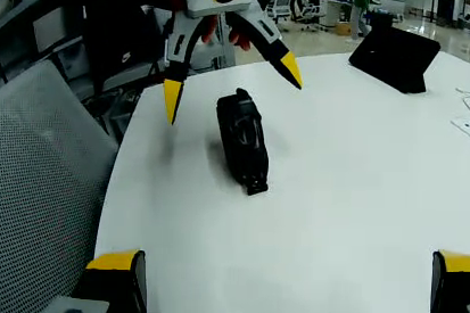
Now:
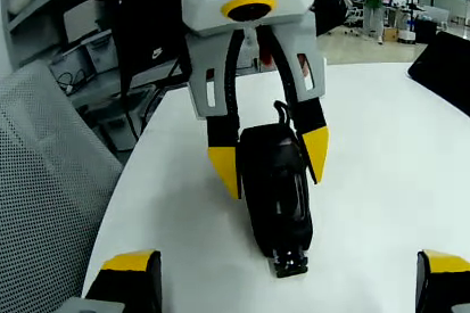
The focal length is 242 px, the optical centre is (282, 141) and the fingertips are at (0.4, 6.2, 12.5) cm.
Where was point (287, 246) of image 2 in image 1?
[252, 172]
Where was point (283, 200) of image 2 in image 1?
[248, 134]
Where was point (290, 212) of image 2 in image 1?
[253, 144]
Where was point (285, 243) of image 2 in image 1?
[250, 169]
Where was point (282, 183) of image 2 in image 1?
[246, 125]
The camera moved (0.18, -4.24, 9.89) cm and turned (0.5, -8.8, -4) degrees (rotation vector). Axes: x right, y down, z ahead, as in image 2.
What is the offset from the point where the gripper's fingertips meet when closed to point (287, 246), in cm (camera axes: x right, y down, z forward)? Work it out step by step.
In image 1: (252, 172)
Lens distortion: too large to triangulate
Depth ≈ 16.3 cm
Right of the camera ≈ 0.4 cm
Down from the camera ≈ 7.6 cm
From the fingertips = (right, down, depth) - fingertips = (0.4, 7.6, 16.3) - (0.4, 6.2, 12.5) = (0.0, 1.4, 3.8) cm
Would the fingertips close on that exact spot? no
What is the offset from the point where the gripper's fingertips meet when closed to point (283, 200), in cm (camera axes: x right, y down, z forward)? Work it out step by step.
In image 1: (248, 134)
Lens distortion: small
Corrected for the turn = (248, 134) rotated by (-0.5, 8.8, 4) degrees = (286, 135)
Shift in y = 135 - 200 = -65 px
Pixels from centre = 135 - 141 = -6 px
Depth = (focal length × move down - pixels from centre × move ahead) / shift = (242 × (-4.24) - (-6) × 9.89) / (-65) = (-1026.08 - (-59.34)) / (-65) = -966.74 / (-65) = 14.9 cm
Right of the camera = (x - centre x) × depth / focal length = (283 - 282) × 14.9 / 242 = 0.1 cm
Down from the camera = (y - centre y) × depth / focal length = (200 - 141) × 14.9 / 242 = 3.6 cm
From the fingertips = (right, down, depth) - fingertips = (0.1, 3.6, 14.9) - (0.4, 6.2, 12.5) = (-0.3, -2.6, 2.4) cm
Would the fingertips close on that exact spot? no
